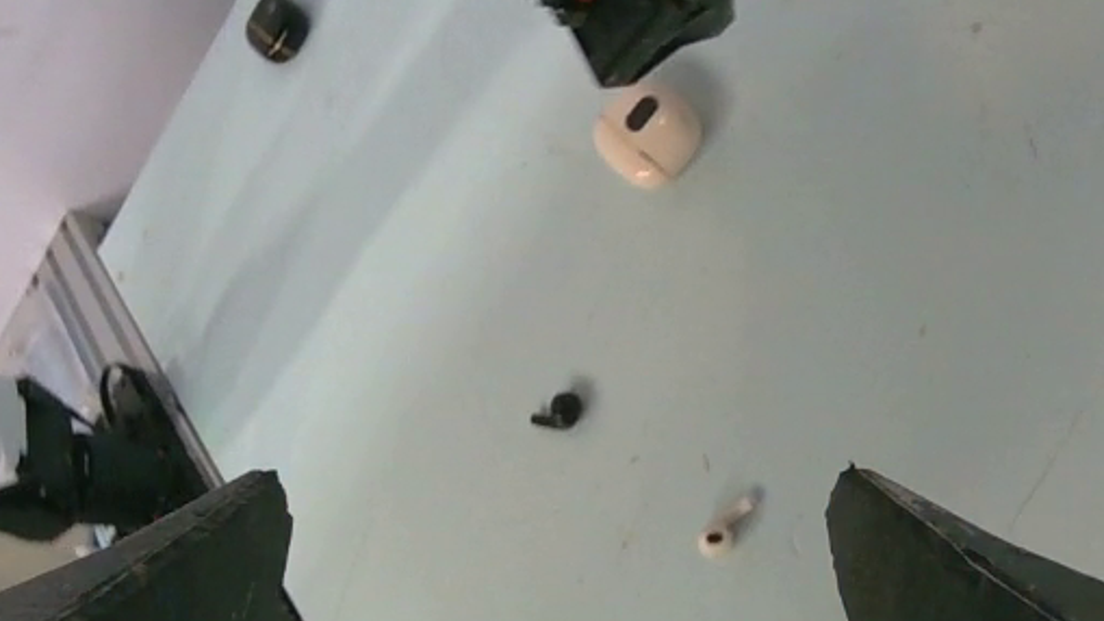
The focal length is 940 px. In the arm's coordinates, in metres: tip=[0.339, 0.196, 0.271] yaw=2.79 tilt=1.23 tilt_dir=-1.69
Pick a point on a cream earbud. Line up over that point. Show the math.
Cream earbud: pixel (723, 533)
Where the gripper would land: (934, 576)
Error right in the picture: about -0.083 m
Error up in the picture: about 0.022 m
Picture right, in the arm's axes = (cos(yaw), sin(yaw)) = (cos(2.79), sin(2.79)) = (-0.939, 0.344)
Picture up, in the arm's axes = (-sin(yaw), cos(yaw)) = (-0.344, -0.939)
Move = error right * picture right + error up * picture up = -0.083 * (-0.939, 0.344) + 0.022 * (-0.344, -0.939) = (0.070, -0.049) m
New position = tip + move = (0.339, 0.196) + (0.070, -0.049) = (0.409, 0.147) m
Distance to move = sqrt(0.070^2 + (-0.049)^2) = 0.085 m
Already lined up (within 0.02 m)? 0.085 >= 0.02, so no
